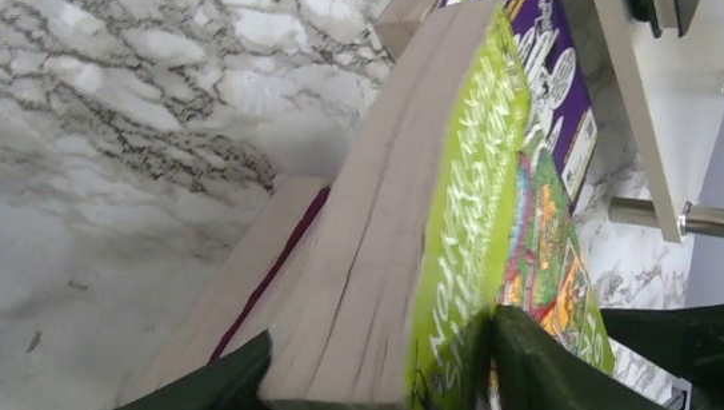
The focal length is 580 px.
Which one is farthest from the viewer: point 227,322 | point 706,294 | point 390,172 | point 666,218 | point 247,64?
point 706,294

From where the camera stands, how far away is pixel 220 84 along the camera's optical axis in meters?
0.216

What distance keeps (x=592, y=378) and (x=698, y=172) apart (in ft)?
1.581

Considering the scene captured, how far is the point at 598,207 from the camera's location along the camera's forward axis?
19.33 inches

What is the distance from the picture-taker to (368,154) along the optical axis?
136 mm

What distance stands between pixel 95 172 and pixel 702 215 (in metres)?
0.459

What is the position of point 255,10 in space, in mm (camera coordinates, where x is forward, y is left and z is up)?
(224, 38, 71)

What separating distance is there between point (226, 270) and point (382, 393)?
0.140 metres

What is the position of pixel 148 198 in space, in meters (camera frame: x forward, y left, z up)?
(0.202, 0.070, 0.002)

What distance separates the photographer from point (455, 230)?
0.125 m

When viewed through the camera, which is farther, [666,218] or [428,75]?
[666,218]

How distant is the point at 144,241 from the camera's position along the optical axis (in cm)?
20.2

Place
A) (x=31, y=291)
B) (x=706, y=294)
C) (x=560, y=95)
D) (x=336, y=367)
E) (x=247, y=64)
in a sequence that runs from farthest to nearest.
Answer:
(x=706, y=294) → (x=560, y=95) → (x=247, y=64) → (x=31, y=291) → (x=336, y=367)

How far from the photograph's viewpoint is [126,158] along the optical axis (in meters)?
0.195

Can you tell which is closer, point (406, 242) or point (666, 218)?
point (406, 242)

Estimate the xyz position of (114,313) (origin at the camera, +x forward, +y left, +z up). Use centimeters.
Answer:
(19.7, 8.0, -3.6)

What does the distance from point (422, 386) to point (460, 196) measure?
0.155 feet

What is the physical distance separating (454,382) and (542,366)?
2.3 centimetres

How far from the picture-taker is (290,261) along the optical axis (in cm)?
20.1

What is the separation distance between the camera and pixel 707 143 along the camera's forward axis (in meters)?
0.504

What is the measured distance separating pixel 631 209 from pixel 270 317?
43.0 cm

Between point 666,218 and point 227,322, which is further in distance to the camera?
point 666,218

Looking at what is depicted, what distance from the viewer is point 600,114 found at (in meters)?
0.469
